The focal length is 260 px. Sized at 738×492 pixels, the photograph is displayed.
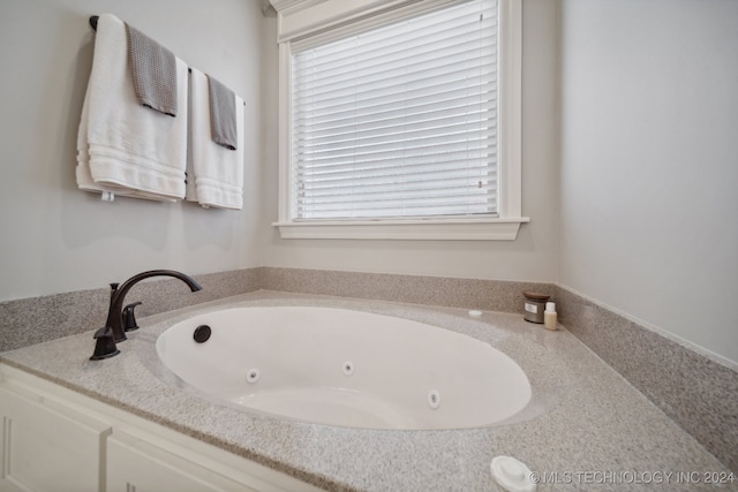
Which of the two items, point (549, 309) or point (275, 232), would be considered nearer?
point (549, 309)

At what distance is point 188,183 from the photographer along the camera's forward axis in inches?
46.2

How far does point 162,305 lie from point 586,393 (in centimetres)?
146

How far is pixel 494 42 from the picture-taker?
117 cm

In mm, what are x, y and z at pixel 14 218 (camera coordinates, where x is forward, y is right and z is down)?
(739, -1022, -80)

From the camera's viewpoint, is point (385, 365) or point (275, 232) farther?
point (275, 232)

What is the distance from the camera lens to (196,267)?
4.12 feet

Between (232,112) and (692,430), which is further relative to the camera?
(232,112)

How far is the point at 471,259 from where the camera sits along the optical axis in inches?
48.1

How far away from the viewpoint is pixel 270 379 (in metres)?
1.23

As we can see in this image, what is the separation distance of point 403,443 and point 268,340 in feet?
3.37

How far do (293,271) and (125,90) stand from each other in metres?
1.04

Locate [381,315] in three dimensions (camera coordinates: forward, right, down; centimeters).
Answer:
(115, 5, 31)

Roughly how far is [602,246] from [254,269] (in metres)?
1.62

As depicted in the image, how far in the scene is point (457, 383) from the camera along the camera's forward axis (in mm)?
917

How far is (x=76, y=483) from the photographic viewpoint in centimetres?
55

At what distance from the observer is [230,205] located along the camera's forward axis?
1.30 meters

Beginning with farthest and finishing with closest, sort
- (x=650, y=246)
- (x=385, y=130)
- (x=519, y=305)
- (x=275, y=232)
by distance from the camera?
(x=275, y=232)
(x=385, y=130)
(x=519, y=305)
(x=650, y=246)

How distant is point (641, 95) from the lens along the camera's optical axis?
22.3 inches

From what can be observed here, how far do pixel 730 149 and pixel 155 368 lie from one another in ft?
4.04

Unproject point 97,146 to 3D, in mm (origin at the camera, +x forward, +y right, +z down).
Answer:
(816, -865, -316)

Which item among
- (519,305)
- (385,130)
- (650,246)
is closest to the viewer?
(650,246)

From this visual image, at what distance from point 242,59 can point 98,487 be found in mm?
1855
